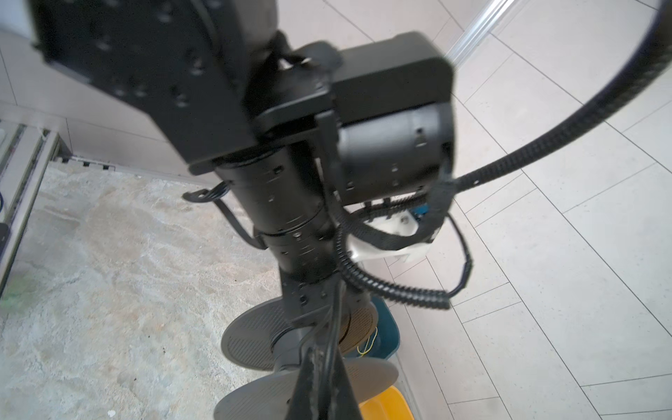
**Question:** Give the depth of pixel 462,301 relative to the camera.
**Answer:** ~54.6cm

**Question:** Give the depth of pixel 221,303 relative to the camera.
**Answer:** ~47.2cm

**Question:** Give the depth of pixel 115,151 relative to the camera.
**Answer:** ~53.4cm

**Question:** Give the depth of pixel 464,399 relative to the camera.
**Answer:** ~52.7cm

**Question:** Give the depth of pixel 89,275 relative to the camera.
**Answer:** ~38.7cm

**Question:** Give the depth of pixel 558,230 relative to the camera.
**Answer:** ~42.6cm

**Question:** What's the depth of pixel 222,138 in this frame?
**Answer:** ~8.8cm

